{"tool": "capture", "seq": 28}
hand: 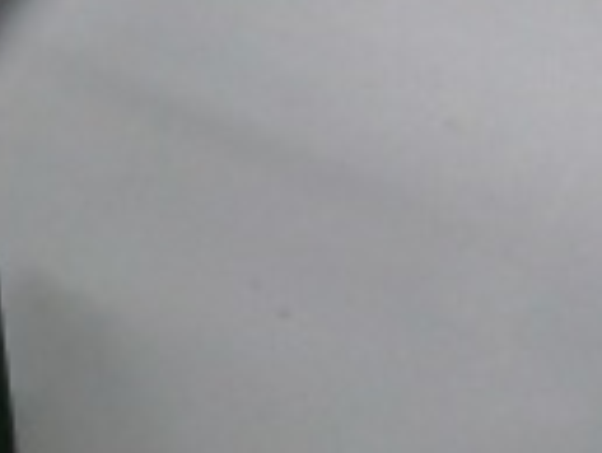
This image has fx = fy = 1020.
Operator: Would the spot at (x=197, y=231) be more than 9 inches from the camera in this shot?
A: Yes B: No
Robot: B
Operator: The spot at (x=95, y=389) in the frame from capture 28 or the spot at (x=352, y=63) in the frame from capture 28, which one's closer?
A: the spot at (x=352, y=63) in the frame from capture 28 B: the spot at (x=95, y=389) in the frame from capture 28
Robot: B
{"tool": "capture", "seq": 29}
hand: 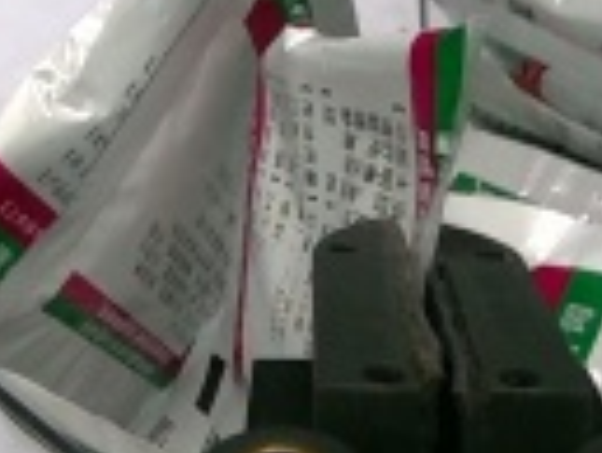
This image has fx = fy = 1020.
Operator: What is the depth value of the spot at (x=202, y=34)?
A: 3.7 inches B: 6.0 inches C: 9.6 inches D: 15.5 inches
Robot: B
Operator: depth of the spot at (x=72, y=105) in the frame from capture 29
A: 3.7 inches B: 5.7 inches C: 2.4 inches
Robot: B
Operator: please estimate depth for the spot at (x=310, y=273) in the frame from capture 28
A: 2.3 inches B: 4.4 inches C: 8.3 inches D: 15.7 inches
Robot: B
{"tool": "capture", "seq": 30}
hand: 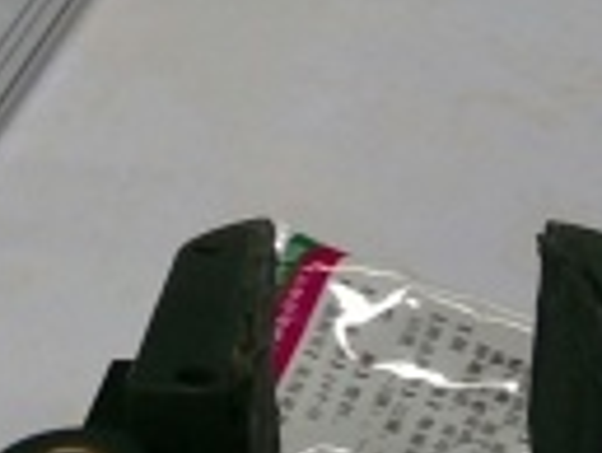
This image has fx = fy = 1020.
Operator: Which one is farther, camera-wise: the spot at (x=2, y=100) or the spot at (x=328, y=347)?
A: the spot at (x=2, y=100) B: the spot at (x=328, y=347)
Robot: A
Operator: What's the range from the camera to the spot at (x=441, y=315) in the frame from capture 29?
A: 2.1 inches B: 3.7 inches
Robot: B
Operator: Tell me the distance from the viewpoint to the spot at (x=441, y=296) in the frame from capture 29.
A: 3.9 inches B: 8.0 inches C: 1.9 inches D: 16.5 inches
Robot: A
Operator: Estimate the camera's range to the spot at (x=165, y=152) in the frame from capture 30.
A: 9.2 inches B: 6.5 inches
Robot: A
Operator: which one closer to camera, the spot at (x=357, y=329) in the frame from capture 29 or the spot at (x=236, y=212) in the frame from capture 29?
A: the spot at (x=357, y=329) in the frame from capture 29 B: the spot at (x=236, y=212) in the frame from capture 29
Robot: A
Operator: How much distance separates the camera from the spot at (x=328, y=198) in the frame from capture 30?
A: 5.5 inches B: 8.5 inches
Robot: B
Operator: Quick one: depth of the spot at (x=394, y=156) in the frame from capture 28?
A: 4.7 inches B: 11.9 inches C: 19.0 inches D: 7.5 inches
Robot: A
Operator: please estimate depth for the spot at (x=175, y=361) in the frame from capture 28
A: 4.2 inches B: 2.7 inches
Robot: A
